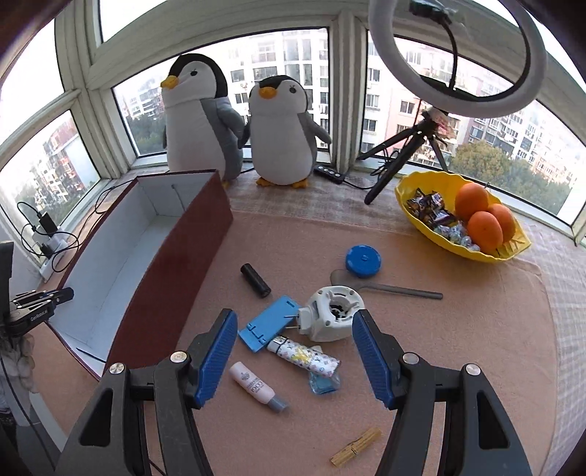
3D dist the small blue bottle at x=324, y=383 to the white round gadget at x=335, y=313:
7.6 cm
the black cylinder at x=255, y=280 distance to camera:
28.8 cm
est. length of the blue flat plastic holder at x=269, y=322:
8.0 cm
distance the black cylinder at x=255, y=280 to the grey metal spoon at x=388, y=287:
17.5 cm
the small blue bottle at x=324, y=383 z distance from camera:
20.4 cm
